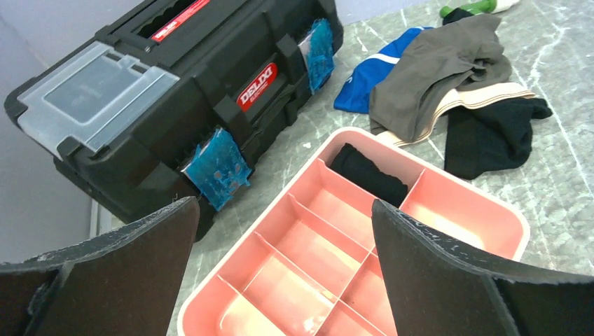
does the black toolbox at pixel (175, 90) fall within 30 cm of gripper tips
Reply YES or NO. YES
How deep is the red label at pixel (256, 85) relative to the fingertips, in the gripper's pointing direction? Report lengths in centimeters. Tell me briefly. Looks like 22.7 cm.
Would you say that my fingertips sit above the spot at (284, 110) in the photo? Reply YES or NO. NO.
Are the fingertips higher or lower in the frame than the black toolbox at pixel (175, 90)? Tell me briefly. In the frame, the fingertips appear lower than the black toolbox at pixel (175, 90).
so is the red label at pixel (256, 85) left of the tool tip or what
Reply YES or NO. YES
